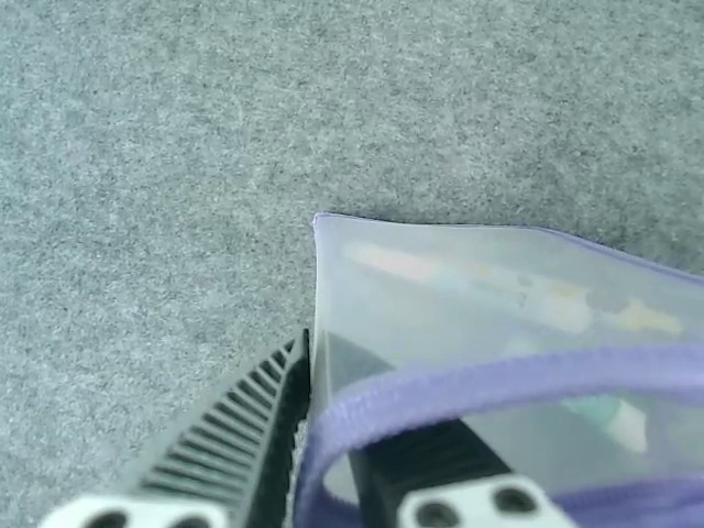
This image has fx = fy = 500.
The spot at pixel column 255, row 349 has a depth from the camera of 0.280 m.
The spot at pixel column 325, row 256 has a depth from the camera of 0.282 m.
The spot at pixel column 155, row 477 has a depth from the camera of 0.080 m.
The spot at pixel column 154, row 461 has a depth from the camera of 0.084 m.
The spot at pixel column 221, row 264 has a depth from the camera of 0.290 m.
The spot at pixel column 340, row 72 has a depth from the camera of 0.307 m.
